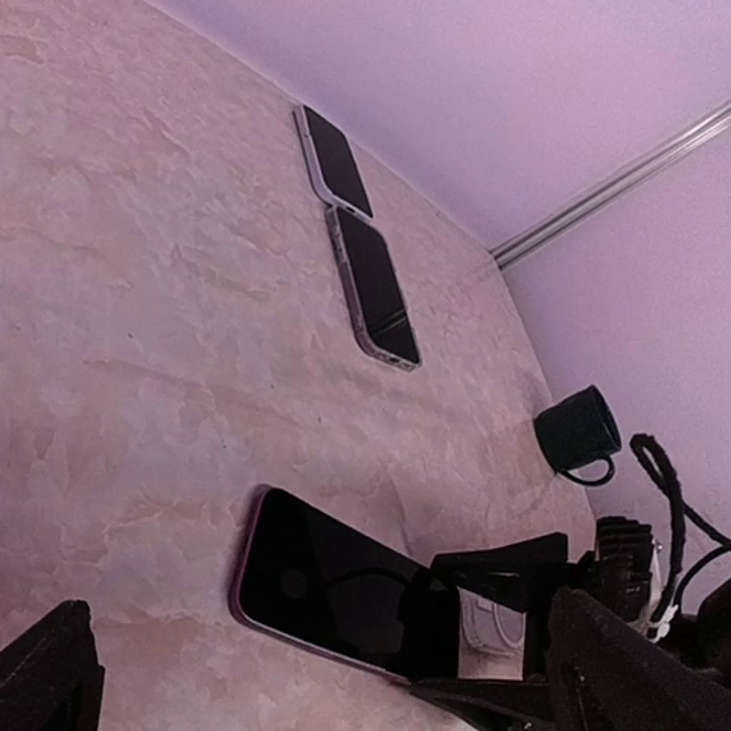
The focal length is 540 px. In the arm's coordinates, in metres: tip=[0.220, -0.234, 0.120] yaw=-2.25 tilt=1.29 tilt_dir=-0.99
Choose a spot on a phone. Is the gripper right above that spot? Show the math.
Phone: pixel (319, 585)
Where the gripper would land: (83, 664)
Gap right in the image: about 0.108 m
Gap up in the image: about 0.055 m
Image right, in the arm's axes = (cos(yaw), sin(yaw)) = (cos(-2.25), sin(-2.25)) = (-0.628, -0.778)
Image up, in the arm's axes = (-sin(yaw), cos(yaw)) = (0.778, -0.628)
Move = gap right * image right + gap up * image up = 0.108 * (-0.628, -0.778) + 0.055 * (0.778, -0.628) = (-0.025, -0.119) m
Target = tip + move = (0.220, -0.234) + (-0.025, -0.119) = (0.195, -0.353) m
Length of the move = sqrt((-0.025)^2 + (-0.119)^2) = 0.122 m
Lined up (within 0.02 m)? 0.122 >= 0.02, so no
